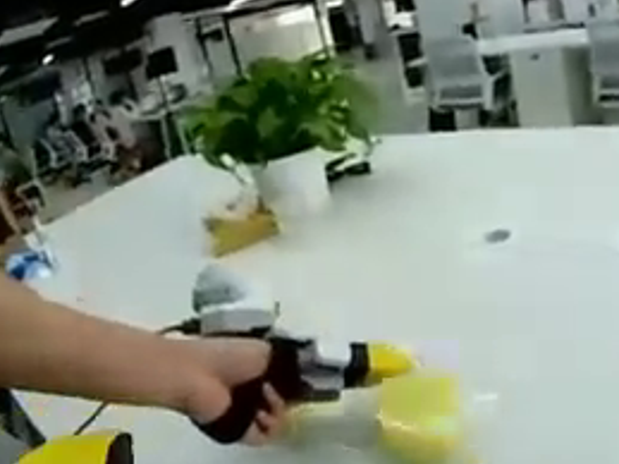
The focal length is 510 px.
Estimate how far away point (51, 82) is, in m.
5.209
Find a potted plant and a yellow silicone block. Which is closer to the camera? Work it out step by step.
Potted plant: at (283, 116), depth ≈ 89.2 cm
Yellow silicone block: at (417, 405), depth ≈ 39.4 cm
Depths: 39.4 < 89.2
Closer: yellow silicone block
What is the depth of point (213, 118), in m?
0.906
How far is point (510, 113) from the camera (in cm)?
352.8
